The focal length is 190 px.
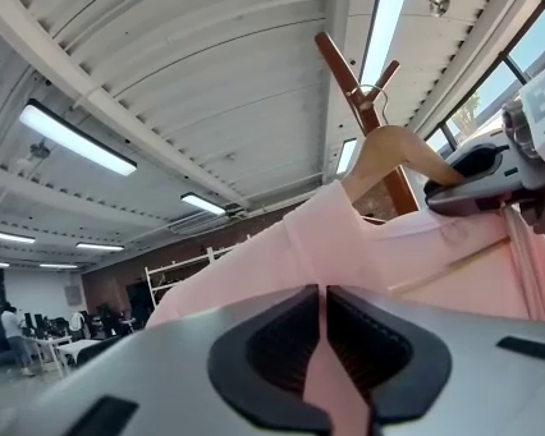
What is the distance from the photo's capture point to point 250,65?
145.3 cm

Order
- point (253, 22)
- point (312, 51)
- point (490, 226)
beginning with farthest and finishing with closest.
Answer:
point (312, 51) → point (253, 22) → point (490, 226)

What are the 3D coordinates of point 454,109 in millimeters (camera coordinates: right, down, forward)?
(3124, -1925, 2105)

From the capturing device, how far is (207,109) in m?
1.873

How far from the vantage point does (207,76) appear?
1.467m

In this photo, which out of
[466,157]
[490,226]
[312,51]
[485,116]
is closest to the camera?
[490,226]

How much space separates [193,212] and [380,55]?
4.516 m

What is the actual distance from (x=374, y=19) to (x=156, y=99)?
1898 millimetres

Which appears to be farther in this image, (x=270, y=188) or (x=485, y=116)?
(x=270, y=188)

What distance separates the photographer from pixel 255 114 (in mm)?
2124

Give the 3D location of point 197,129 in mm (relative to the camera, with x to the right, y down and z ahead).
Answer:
(-902, -985, 2139)

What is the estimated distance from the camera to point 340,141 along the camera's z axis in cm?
319.5

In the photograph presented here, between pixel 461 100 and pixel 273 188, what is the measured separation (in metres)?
4.329

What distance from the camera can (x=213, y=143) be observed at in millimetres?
2492

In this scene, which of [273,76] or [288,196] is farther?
[288,196]

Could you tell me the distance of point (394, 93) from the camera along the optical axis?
2077 mm

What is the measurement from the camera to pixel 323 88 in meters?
1.880

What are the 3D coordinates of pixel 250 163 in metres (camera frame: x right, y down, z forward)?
(-0.400, -0.921, 3.271)

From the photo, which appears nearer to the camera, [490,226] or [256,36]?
[490,226]

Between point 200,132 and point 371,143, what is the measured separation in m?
2.449

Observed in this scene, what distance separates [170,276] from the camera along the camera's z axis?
474.9cm

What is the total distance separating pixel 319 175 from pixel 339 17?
11.576ft

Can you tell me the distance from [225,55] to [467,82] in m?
3.205
